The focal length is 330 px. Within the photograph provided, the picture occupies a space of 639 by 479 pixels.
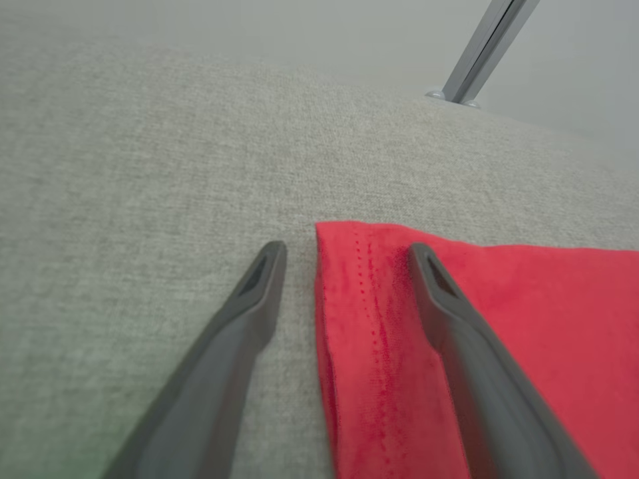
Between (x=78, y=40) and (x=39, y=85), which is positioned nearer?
(x=39, y=85)

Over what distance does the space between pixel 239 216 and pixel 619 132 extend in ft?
2.529

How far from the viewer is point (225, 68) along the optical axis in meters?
0.181

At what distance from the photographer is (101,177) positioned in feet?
0.378

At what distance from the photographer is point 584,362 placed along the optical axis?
10.2 cm

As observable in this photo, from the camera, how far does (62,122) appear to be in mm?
128

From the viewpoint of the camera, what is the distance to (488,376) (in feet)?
0.200

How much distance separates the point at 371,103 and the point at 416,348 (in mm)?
152

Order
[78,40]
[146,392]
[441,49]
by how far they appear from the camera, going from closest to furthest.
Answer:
[146,392]
[78,40]
[441,49]

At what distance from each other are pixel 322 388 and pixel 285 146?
0.101 meters

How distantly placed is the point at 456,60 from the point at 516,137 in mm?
335

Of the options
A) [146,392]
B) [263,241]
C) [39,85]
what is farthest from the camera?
[39,85]

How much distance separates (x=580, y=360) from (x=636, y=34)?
61.6 cm

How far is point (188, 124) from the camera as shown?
14.2cm

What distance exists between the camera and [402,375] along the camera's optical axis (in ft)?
0.303

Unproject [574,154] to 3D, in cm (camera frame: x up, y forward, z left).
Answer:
(6.5, 22.4, -19.4)

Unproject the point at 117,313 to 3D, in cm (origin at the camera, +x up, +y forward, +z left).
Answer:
(-1.9, 9.0, 5.1)

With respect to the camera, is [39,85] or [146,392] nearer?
[146,392]

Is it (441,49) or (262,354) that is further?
(441,49)

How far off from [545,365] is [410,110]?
0.161 metres

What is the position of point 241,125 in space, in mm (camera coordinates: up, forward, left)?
(51, 150, 34)

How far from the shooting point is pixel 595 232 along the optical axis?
16.5 centimetres

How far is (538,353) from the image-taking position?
0.339 ft
